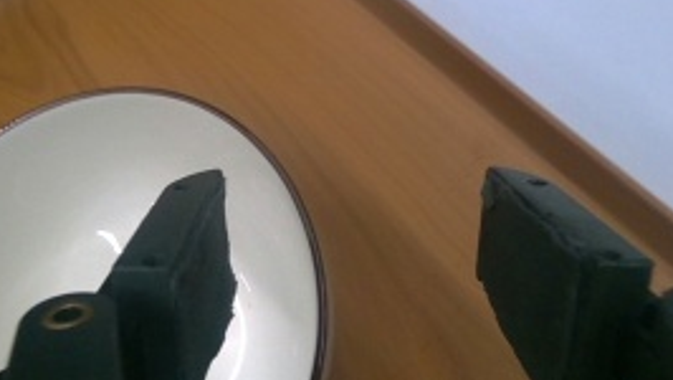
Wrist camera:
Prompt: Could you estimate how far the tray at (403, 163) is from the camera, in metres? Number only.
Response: 0.19

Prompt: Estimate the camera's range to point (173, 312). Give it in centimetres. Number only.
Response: 7

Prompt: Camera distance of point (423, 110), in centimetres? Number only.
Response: 20

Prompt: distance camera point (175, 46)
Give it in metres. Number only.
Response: 0.22

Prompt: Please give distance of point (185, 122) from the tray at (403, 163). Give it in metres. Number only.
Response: 0.08

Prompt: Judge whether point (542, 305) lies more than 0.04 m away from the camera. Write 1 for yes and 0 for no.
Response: 1

